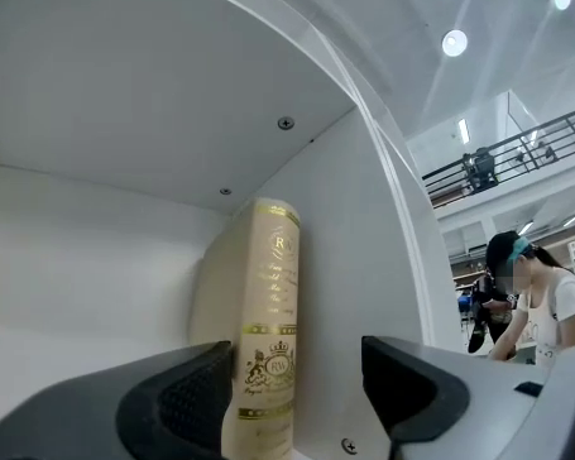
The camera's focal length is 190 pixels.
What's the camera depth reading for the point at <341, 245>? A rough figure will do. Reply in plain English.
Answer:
Around 133mm.
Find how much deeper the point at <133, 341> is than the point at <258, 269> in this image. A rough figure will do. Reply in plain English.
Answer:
The point at <133, 341> is farther by 65mm.
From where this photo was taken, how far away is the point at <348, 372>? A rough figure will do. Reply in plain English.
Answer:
The point at <348, 372> sits about 102mm away.
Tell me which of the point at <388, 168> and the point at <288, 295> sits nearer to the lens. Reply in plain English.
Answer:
That would be the point at <288, 295>.
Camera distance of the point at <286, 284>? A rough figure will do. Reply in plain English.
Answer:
The depth is 100mm.
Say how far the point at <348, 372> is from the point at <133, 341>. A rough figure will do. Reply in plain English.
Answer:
Just about 229mm.
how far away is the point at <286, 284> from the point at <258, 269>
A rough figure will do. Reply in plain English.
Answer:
Around 17mm.
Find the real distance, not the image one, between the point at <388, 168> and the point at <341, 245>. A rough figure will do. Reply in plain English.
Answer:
I'd say 68mm.
